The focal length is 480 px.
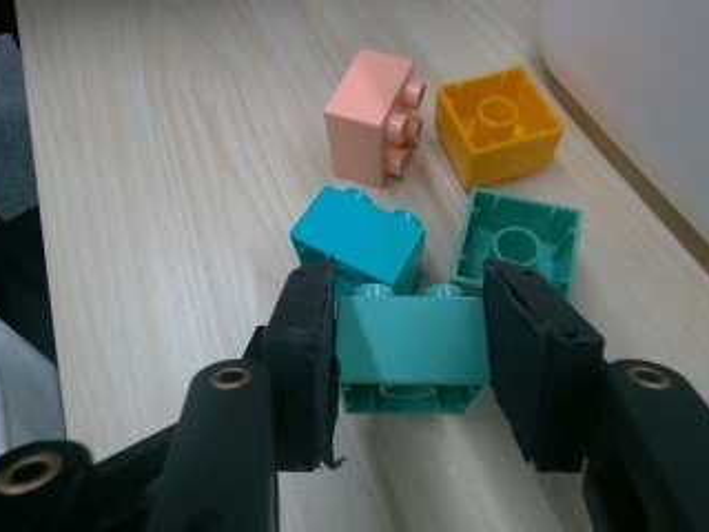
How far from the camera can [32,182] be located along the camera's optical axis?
1.023 m

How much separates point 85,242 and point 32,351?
62mm

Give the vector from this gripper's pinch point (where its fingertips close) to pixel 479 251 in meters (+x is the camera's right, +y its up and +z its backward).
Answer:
(0.026, 0.011, -0.031)

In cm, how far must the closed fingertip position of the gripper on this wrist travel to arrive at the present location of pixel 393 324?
1.7

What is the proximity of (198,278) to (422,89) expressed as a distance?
97 millimetres

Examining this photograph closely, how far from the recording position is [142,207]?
17.6 cm

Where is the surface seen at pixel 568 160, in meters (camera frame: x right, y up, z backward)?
(0.078, 0.038, -0.172)

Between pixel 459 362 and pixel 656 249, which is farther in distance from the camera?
pixel 656 249

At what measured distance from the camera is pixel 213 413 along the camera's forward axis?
0.062m

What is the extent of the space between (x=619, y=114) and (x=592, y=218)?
0.113ft

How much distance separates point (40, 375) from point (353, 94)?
0.526 ft

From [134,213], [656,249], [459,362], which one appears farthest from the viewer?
[134,213]

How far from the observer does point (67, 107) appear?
205 mm

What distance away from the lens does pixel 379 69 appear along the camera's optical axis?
0.157m

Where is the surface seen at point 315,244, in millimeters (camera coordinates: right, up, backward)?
(-10, 6, -127)

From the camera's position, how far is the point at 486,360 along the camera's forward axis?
0.310ft

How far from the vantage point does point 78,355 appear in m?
0.151

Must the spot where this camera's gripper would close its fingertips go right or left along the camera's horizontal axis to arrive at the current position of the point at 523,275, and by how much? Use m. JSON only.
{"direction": "right", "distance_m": 0.021}

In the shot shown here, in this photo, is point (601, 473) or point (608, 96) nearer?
point (601, 473)

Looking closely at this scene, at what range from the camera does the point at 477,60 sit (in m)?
0.200

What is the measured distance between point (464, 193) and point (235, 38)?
13.0 cm

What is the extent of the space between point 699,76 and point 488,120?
60mm

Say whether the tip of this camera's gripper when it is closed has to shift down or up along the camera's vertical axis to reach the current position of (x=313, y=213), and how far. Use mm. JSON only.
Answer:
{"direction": "up", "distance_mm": 21}

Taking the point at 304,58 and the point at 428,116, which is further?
the point at 304,58

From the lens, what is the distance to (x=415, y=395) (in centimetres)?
9.9

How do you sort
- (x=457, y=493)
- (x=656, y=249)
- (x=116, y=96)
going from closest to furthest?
(x=457, y=493)
(x=656, y=249)
(x=116, y=96)

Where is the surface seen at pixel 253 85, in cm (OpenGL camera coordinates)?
(-4.2, 7.6, -20.3)
